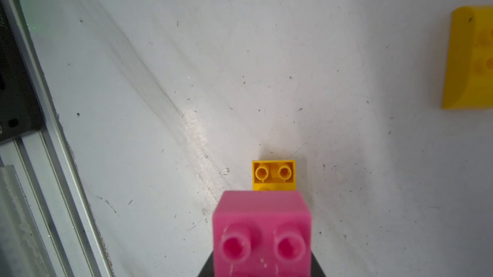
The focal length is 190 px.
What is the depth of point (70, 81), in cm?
16.8
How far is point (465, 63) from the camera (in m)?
0.123
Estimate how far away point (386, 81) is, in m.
0.141
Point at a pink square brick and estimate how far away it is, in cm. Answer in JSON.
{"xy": [262, 250], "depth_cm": 6.3}
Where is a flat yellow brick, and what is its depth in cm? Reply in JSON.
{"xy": [273, 174], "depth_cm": 13.8}
